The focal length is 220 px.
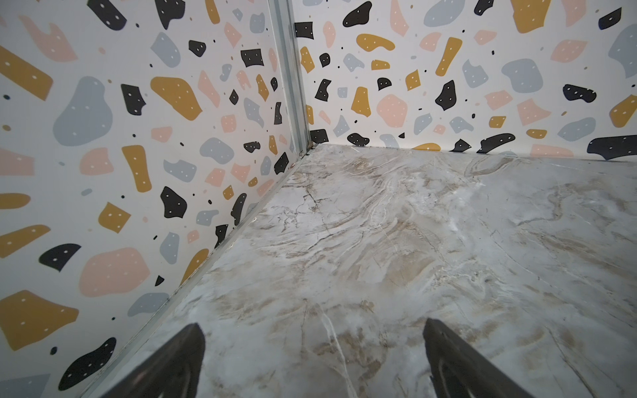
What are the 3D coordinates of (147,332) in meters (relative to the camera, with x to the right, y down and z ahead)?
(-0.166, 0.114, 0.221)

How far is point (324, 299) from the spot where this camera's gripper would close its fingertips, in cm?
13.2

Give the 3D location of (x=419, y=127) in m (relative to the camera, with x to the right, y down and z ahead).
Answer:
(0.205, -0.151, 0.438)

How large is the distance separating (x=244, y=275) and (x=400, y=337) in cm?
17.2

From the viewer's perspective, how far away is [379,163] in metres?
0.407

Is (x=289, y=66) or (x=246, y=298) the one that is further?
(x=289, y=66)

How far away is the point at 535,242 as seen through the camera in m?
0.238

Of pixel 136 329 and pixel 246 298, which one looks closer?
pixel 246 298

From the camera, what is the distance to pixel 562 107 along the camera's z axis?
342 mm

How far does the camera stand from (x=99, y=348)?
23.8 centimetres

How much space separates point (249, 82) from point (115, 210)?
0.892 feet

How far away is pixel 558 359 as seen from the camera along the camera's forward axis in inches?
6.35

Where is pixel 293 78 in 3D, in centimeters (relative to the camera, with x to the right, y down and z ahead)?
(-4.5, -25.1, 45.7)

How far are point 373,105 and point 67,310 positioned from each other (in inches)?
20.22

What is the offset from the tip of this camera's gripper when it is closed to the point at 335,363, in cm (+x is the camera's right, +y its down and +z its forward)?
(1.7, 6.4, 8.5)

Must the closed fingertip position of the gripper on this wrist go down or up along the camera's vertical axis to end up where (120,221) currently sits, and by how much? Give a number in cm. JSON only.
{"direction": "up", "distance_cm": 3.9}

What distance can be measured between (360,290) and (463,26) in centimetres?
39.6

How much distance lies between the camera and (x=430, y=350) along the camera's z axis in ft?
0.289

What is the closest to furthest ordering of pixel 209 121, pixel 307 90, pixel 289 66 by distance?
pixel 209 121
pixel 289 66
pixel 307 90

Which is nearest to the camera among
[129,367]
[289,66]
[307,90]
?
[129,367]

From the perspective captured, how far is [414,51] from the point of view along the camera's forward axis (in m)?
0.376

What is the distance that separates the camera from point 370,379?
0.168 m

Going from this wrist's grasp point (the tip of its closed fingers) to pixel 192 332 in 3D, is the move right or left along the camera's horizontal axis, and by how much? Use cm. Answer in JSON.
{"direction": "left", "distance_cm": 4.8}

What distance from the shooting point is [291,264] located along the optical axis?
261 millimetres

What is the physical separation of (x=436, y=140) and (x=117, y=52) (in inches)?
19.25

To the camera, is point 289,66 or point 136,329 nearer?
point 136,329

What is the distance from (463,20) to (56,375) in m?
0.632
